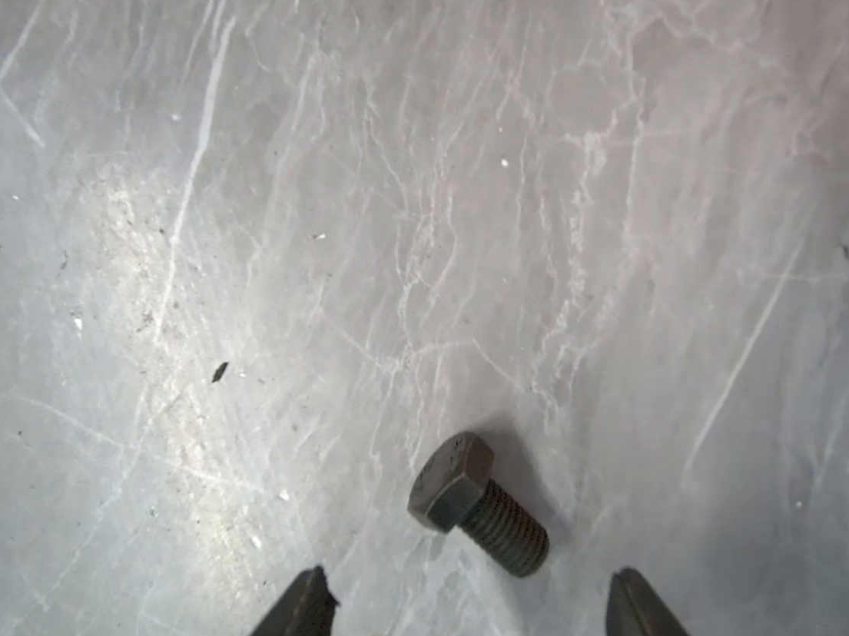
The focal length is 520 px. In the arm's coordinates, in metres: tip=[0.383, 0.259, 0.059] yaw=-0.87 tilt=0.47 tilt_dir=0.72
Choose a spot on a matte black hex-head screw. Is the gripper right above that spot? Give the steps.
Matte black hex-head screw: pixel (456, 496)
Going straight down, the gripper lands at: (464, 533)
Gap right in the image ≈ -0.001 m
Gap up in the image ≈ 0.010 m
Image right, in the arm's axes = (cos(yaw), sin(yaw)) = (cos(-0.87), sin(-0.87)) = (0.645, -0.764)
Image up, in the arm's axes = (-sin(yaw), cos(yaw)) = (0.764, 0.645)
Move = gap right × image right + gap up × image up = -0.001 × (0.645, -0.764) + 0.010 × (0.764, 0.645) = (0.007, 0.007) m
New position = tip + move = (0.383, 0.259) + (0.007, 0.007) = (0.390, 0.266) m
Distance to move = √(0.007² + 0.007²) = 0.010 m
Lined up (within 0.02 m)? 0.010 < 0.02, so yes
